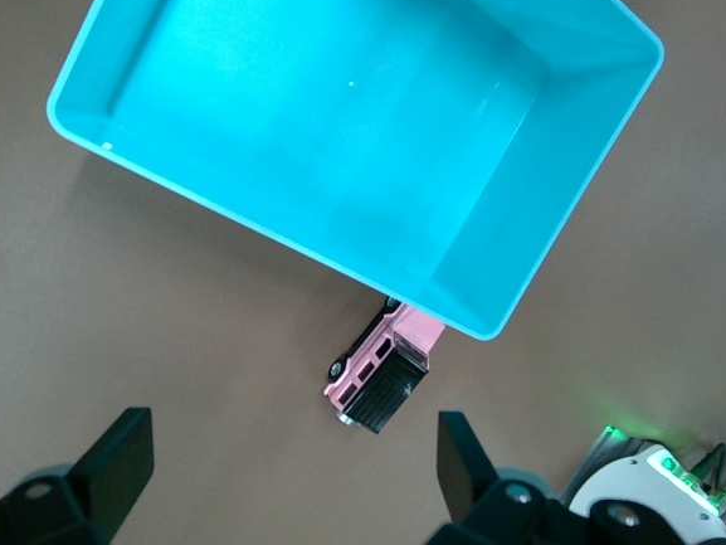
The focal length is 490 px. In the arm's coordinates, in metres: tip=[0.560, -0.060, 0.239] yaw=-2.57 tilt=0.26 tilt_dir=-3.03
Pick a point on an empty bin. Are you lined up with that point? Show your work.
Empty bin: at (302, 92)
Going straight down, the gripper lands at: (244, 254)
Error right in the image: about 0.049 m
Error up in the image: about 0.124 m
Image right, in the arm's axes = (cos(yaw), sin(yaw)) = (cos(-2.57), sin(-2.57)) = (-0.841, -0.541)
Image up, in the arm's axes = (-sin(yaw), cos(yaw)) = (0.541, -0.841)
Move = error right * image right + error up * image up = 0.049 * (-0.841, -0.541) + 0.124 * (0.541, -0.841) = (0.026, -0.131) m
Goal = tip + move = (0.560, -0.060) + (0.026, -0.131) = (0.586, -0.191) m
Length of the move = sqrt(0.026^2 + (-0.131)^2) = 0.134 m
Lined up (within 0.02 m)? 0.134 >= 0.02, so no
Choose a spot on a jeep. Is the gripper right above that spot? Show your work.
Jeep: at (385, 363)
Going straight down, the gripper lands at: (244, 254)
Error right in the image: about 0.107 m
Error up in the image: about -0.091 m
Image right, in the arm's axes = (cos(yaw), sin(yaw)) = (cos(-2.57), sin(-2.57)) = (-0.841, -0.541)
Image up, in the arm's axes = (-sin(yaw), cos(yaw)) = (0.541, -0.841)
Move = error right * image right + error up * image up = 0.107 * (-0.841, -0.541) + (-0.091) * (0.541, -0.841) = (-0.139, 0.019) m
Goal = tip + move = (0.560, -0.060) + (-0.139, 0.019) = (0.421, -0.041) m
Length of the move = sqrt((-0.139)^2 + 0.019^2) = 0.140 m
Lined up (within 0.02 m)? 0.140 >= 0.02, so no
